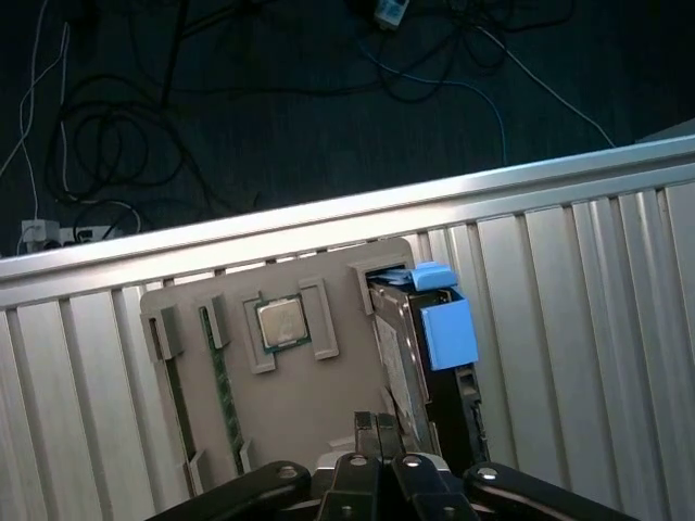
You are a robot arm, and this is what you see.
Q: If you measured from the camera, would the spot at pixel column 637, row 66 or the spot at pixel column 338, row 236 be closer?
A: the spot at pixel column 338, row 236
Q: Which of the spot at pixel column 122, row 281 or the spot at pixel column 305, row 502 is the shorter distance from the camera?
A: the spot at pixel column 305, row 502
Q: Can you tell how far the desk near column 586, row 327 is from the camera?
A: 342 millimeters
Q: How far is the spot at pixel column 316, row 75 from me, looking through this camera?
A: 1143 millimeters
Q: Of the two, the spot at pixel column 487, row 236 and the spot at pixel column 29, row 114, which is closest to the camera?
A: the spot at pixel column 487, row 236
